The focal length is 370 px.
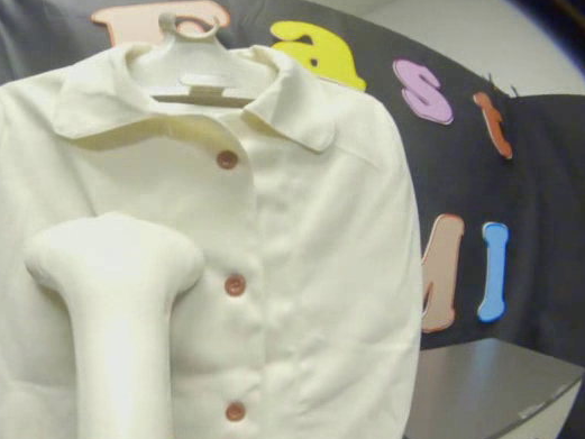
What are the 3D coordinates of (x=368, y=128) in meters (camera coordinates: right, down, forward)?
(0.081, -0.101, 0.345)

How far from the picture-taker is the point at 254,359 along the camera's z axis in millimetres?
243

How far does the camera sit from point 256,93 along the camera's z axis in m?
0.299

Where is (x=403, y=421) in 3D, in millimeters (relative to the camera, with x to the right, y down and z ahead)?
(125, 193, 288)

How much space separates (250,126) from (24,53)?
22.26 inches

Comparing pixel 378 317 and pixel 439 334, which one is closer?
pixel 378 317

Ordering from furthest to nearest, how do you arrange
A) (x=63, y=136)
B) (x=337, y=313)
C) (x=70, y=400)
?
(x=337, y=313) → (x=63, y=136) → (x=70, y=400)

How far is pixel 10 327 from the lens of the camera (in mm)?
184

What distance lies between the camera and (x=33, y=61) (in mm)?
510

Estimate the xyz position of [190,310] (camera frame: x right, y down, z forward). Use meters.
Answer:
(-0.069, 0.071, 0.237)

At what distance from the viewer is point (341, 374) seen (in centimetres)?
26.8

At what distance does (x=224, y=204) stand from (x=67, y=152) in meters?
0.123

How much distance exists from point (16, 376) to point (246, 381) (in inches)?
6.67

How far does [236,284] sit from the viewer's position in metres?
0.252

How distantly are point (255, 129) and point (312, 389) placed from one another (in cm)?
22.8

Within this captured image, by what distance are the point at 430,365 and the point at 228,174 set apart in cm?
50.5

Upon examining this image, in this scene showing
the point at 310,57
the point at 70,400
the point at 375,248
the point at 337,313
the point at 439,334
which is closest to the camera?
the point at 70,400

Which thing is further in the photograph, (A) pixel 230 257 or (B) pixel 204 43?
(B) pixel 204 43

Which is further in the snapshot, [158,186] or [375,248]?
[375,248]

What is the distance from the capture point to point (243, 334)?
0.803 ft

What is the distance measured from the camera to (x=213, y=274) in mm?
249

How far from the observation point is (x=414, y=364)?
0.303m

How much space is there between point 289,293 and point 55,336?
171mm
